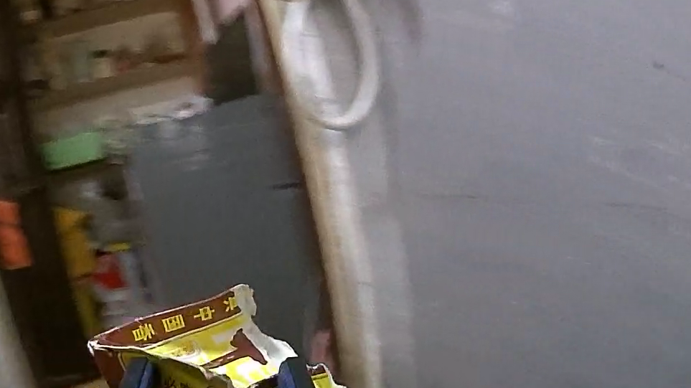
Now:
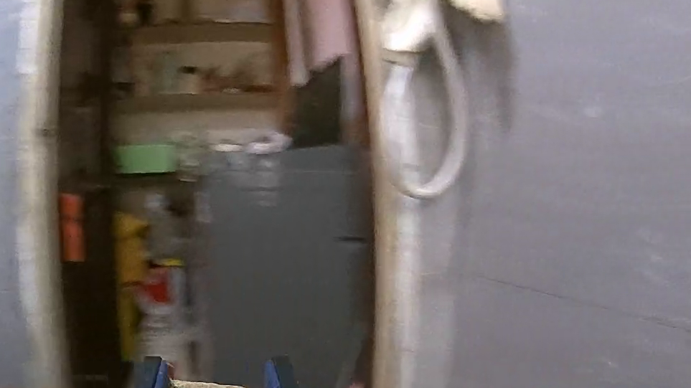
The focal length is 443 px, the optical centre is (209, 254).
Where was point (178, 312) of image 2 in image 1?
[135, 294]
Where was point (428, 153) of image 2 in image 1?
[341, 83]
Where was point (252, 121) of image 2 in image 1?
[172, 91]
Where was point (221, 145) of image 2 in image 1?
[144, 121]
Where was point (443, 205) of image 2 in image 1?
[367, 131]
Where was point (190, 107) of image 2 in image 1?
[108, 90]
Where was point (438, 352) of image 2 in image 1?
[395, 280]
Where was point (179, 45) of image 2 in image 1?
[87, 32]
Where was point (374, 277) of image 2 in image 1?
[314, 218]
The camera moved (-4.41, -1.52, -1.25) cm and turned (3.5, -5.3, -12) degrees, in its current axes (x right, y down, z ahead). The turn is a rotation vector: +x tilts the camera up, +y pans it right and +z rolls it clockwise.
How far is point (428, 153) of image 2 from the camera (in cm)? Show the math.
Match in image 1: (341, 83)
Lens distortion: too large to triangulate
Depth ≈ 78.2 cm
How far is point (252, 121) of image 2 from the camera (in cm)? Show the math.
Match in image 1: (172, 91)
Lens distortion: too large to triangulate
Depth ≈ 209.2 cm
